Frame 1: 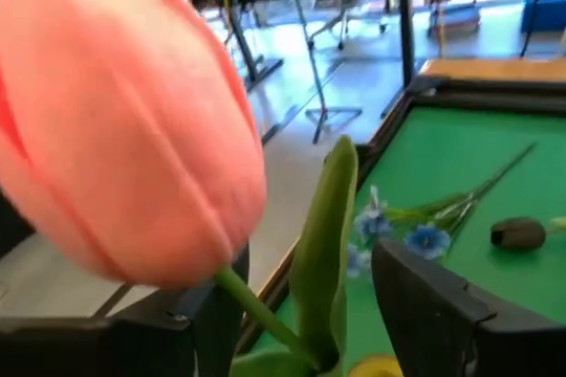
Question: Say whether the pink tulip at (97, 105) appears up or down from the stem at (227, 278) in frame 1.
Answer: up

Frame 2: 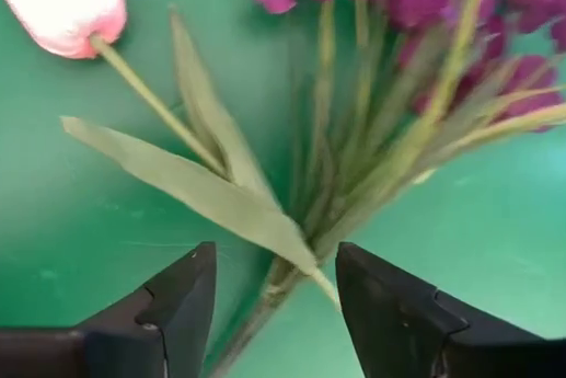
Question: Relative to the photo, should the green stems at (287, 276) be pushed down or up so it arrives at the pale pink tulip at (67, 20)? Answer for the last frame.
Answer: up

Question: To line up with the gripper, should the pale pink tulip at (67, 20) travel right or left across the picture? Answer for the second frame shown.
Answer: right

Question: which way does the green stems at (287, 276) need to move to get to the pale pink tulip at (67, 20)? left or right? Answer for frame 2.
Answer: left

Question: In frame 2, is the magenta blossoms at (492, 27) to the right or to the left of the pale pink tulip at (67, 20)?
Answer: right

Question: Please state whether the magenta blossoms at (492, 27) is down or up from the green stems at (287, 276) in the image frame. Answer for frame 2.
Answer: up

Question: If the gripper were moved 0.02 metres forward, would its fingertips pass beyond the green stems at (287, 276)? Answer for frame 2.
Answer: nope

